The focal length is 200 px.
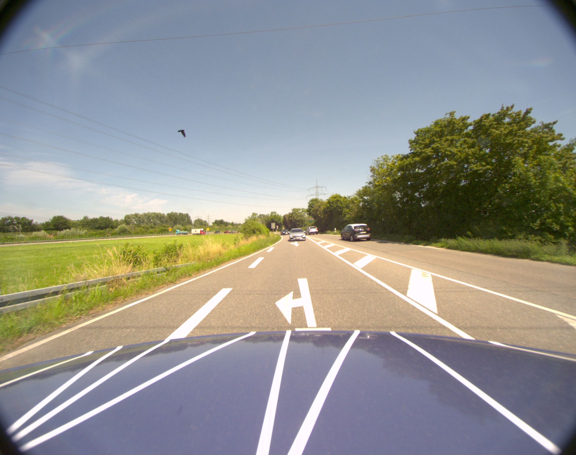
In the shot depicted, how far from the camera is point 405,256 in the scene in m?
10.2

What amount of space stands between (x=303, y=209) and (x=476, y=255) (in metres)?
57.9

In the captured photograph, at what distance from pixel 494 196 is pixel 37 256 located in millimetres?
47649

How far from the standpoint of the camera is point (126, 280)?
5.26 m

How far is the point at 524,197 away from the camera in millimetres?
9052

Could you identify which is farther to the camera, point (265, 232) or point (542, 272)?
point (265, 232)

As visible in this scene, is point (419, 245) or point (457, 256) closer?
point (457, 256)

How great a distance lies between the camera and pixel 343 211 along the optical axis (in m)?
34.7

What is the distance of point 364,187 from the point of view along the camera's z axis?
2497 cm

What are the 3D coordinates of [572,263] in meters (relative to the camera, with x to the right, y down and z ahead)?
(9.19, 1.09, 6.56)

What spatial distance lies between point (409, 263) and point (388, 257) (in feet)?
5.50

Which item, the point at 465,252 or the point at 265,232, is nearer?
the point at 465,252

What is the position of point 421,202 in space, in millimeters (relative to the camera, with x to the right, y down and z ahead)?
(10400, -2107, 15888)

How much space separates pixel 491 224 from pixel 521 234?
163cm

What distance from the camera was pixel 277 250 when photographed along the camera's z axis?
1525 cm

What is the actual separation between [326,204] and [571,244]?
33.3 m

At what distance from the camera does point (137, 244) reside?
4548cm

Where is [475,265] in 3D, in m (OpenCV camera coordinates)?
(7.06, 1.36, 7.69)

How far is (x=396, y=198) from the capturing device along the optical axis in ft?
64.1

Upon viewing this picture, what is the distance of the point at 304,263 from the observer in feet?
31.3

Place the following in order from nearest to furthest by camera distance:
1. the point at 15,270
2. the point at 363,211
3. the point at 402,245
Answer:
the point at 402,245 < the point at 15,270 < the point at 363,211

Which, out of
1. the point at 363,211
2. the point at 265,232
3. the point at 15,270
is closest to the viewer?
the point at 15,270

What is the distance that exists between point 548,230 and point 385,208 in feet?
41.4
